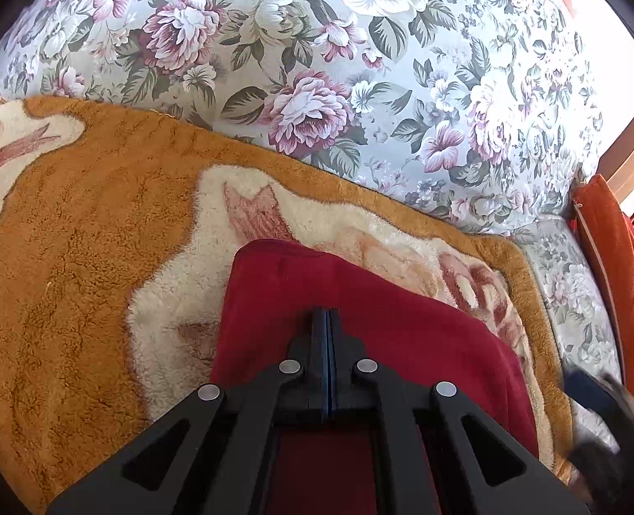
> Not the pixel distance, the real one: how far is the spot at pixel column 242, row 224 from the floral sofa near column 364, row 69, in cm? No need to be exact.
Around 19 cm, point to point.
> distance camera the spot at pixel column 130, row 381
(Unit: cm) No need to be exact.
I'd estimate 7 cm.
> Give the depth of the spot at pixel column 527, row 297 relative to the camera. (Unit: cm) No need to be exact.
That's 29 cm.
